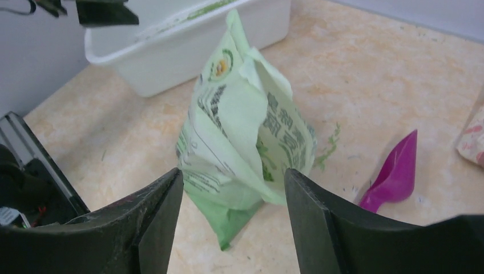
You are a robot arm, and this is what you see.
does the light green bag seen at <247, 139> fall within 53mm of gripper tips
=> No.
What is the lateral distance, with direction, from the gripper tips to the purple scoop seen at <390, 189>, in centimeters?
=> Right by 20.1cm.
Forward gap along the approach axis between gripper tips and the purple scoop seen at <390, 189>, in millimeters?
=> Approximately 77mm.
